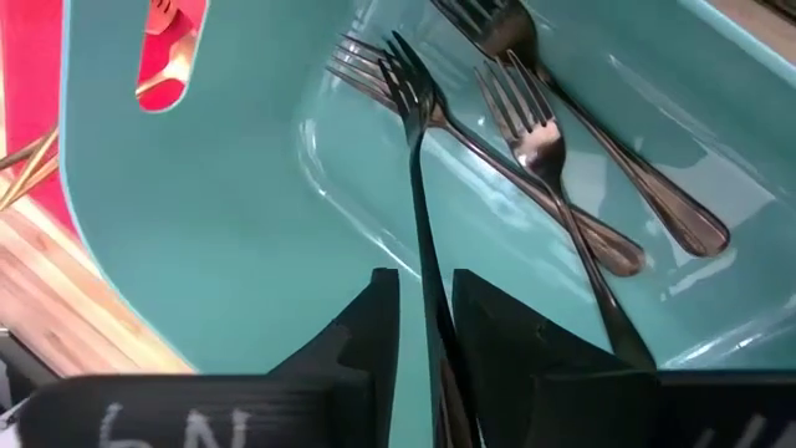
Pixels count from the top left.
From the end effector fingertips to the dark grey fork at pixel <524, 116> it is 11.1 cm.
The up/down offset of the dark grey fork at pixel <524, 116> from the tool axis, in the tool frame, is 3.5 cm up.
